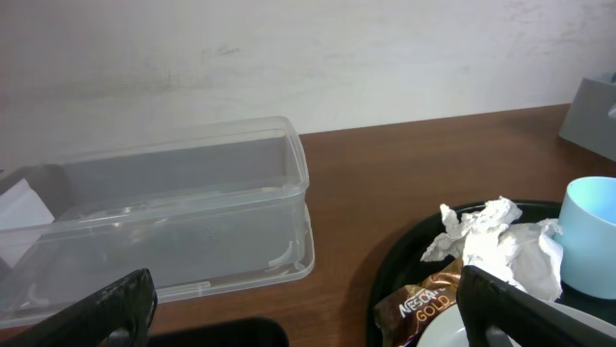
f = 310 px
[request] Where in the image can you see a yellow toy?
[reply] I can't answer that: there isn't a yellow toy in the photo.
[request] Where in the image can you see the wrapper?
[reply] (x=415, y=304)
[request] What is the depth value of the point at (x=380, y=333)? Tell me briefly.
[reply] About 25.0 centimeters.
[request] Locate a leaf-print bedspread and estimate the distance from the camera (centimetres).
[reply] The camera can't see the leaf-print bedspread from here.
